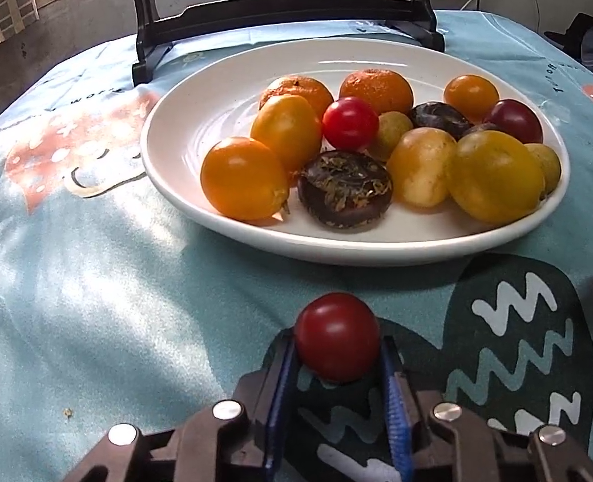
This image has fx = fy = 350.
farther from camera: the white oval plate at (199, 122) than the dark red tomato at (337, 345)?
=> Yes
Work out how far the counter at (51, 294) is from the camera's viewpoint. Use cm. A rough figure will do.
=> ~15 centimeters
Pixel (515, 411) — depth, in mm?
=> ~102 millimeters
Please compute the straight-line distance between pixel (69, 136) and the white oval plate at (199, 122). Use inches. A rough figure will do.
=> ~5 inches
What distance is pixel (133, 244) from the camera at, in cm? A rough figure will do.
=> ~16 centimeters
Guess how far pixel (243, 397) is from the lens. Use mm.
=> ~88 millimeters
